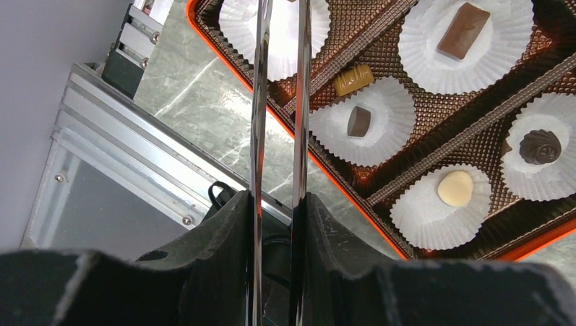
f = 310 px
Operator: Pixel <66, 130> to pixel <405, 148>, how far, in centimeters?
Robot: ~36.2 cm
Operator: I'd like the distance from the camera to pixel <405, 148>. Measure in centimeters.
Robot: 26.4 cm or so.
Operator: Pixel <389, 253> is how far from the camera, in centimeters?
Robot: It's roughly 32.7 cm from the lens.
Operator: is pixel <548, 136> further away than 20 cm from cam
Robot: Yes
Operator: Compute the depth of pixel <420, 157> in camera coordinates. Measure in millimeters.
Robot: That's 248 mm.
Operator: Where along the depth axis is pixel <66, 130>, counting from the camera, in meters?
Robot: The depth is 0.352 m.
